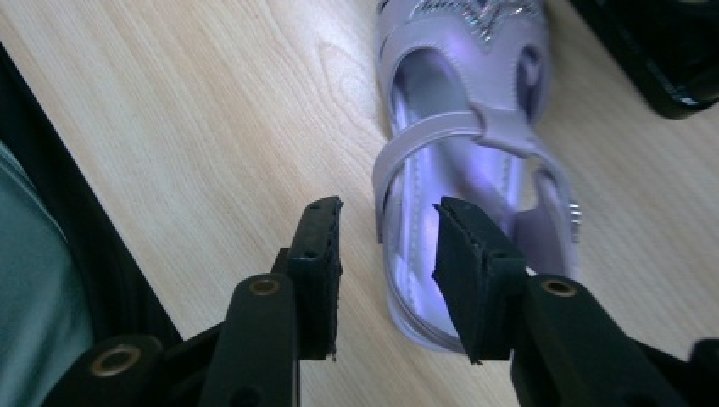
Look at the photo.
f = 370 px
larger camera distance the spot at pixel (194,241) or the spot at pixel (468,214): spot at pixel (194,241)
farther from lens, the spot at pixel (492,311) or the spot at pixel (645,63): spot at pixel (645,63)
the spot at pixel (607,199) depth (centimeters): 17
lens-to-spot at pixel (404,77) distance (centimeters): 15
